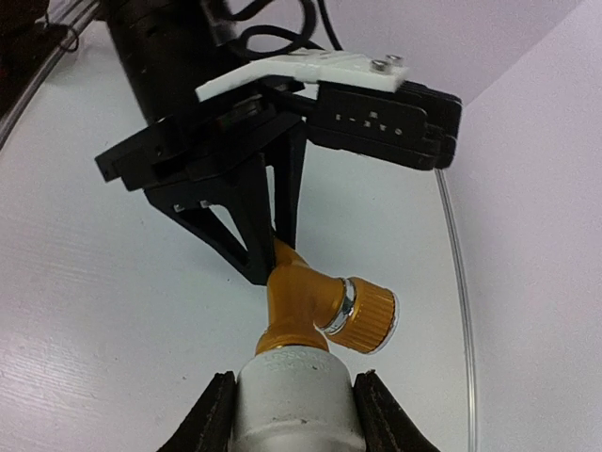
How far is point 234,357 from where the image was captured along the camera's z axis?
312 mm

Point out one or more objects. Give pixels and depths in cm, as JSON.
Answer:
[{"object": "white cylindrical pipe fitting", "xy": [293, 395], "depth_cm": 7.9}]

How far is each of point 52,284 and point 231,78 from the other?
29.2 cm

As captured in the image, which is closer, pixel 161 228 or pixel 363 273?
pixel 161 228

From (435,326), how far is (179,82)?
1.522 feet

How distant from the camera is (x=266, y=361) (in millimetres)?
93

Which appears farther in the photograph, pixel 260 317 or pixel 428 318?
pixel 428 318

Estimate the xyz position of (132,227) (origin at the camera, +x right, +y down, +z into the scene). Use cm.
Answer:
(-17.5, 0.1, 32.2)

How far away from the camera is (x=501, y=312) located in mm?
451

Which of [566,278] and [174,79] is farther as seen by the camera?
[566,278]

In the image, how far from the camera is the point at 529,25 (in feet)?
1.351

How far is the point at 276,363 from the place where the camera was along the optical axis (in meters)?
0.091

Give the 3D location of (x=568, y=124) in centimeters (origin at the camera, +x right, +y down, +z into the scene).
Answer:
(44.8, -16.6, 37.9)

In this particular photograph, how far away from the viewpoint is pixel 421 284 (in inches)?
18.29

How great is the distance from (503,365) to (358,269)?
11.95 inches

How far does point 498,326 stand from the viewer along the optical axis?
450 mm

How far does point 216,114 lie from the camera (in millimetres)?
115

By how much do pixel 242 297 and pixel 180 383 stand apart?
0.377 feet
